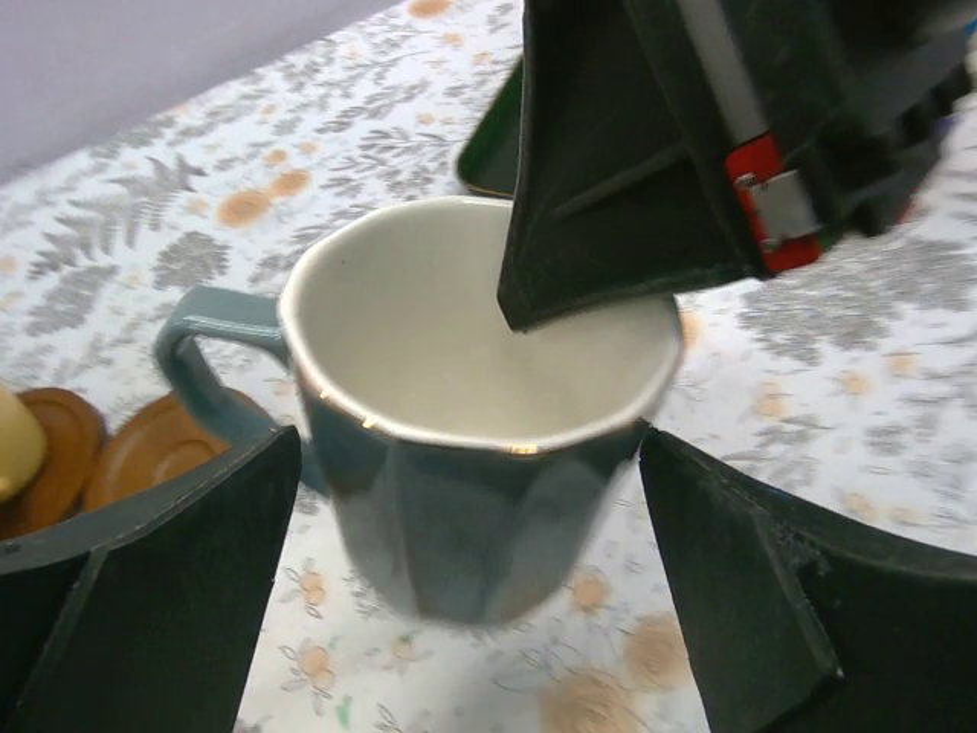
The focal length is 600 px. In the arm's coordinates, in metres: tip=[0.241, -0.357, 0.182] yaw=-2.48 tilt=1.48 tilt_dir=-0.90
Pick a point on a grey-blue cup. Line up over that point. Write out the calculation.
Grey-blue cup: at (469, 446)
Spot straight below the gripper: (511, 602)
Gap right in the picture ≈ 0.004 m
Gap up in the picture ≈ -0.022 m, after correcting for the viewing angle (in raw pixels, the point is above the landing spot)
Picture right, in the arm's axes = (cos(yaw), sin(yaw)) = (cos(-2.48), sin(-2.48)) = (-0.789, -0.614)
Picture up, in the arm's axes = (-sin(yaw), cos(yaw)) = (0.614, -0.789)
Move = gap right × picture right + gap up × picture up = 0.004 × (-0.789, -0.614) + (-0.022) × (0.614, -0.789) = (-0.017, 0.015) m
Goal = tip + move = (0.241, -0.357) + (-0.017, 0.015) = (0.224, -0.342) m
Distance to move = √((-0.017)² + 0.015²) = 0.023 m
Lined up before moving (within 0.02 m)? 0.023 ≥ 0.02, so no
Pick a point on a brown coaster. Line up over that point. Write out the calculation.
Brown coaster: at (72, 423)
Spot straight below the gripper: (511, 602)
Gap right in the picture ≈ -0.261 m
Gap up in the picture ≈ 0.107 m
Picture right, in the arm's axes = (cos(yaw), sin(yaw)) = (cos(-2.48), sin(-2.48)) = (-0.789, -0.614)
Picture up, in the arm's axes = (-sin(yaw), cos(yaw)) = (0.614, -0.789)
Move = gap right × picture right + gap up × picture up = -0.261 × (-0.789, -0.614) + 0.107 × (0.614, -0.789) = (0.272, 0.076) m
Goal = tip + move = (0.241, -0.357) + (0.272, 0.076) = (0.513, -0.281) m
Distance to move = √(0.272² + 0.076²) = 0.282 m
Lined up before moving (within 0.02 m)? 0.282 ≥ 0.02, so no
